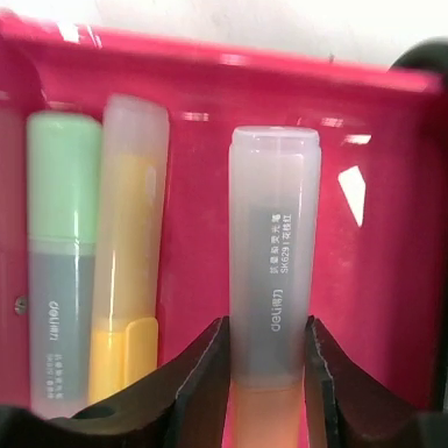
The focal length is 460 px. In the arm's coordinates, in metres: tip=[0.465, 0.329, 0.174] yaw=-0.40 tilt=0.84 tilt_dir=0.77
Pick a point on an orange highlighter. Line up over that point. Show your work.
Orange highlighter: at (271, 257)
Going straight down, the gripper lands at: (268, 326)
Gap right in the image ~ -0.007 m
Gap up in the image ~ 0.025 m
Image right, in the arm's axes = (cos(yaw), sin(yaw)) = (cos(-0.40), sin(-0.40)) = (0.921, -0.389)
Image up, in the arm's axes = (-sin(yaw), cos(yaw)) = (0.389, 0.921)
Move = gap right * image right + gap up * image up = -0.007 * (0.921, -0.389) + 0.025 * (0.389, 0.921) = (0.003, 0.026) m
Goal = tip + move = (0.465, 0.329) + (0.003, 0.026) = (0.468, 0.355) m
Length of the move = sqrt(0.003**2 + 0.026**2) = 0.026 m
Lined up to begin with (within 0.02 m)? 0.026 >= 0.02, so no
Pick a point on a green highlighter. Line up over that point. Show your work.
Green highlighter: at (64, 244)
Going straight down, the gripper lands at: (268, 326)
Gap right in the image ~ -0.061 m
Gap up in the image ~ 0.026 m
Image right, in the arm's axes = (cos(yaw), sin(yaw)) = (cos(-0.40), sin(-0.40)) = (0.921, -0.389)
Image up, in the arm's axes = (-sin(yaw), cos(yaw)) = (0.389, 0.921)
Move = gap right * image right + gap up * image up = -0.061 * (0.921, -0.389) + 0.026 * (0.389, 0.921) = (-0.046, 0.048) m
Goal = tip + move = (0.465, 0.329) + (-0.046, 0.048) = (0.419, 0.377) m
Length of the move = sqrt((-0.046)**2 + 0.048**2) = 0.066 m
Lined up to begin with (within 0.02 m)? 0.066 >= 0.02, so no
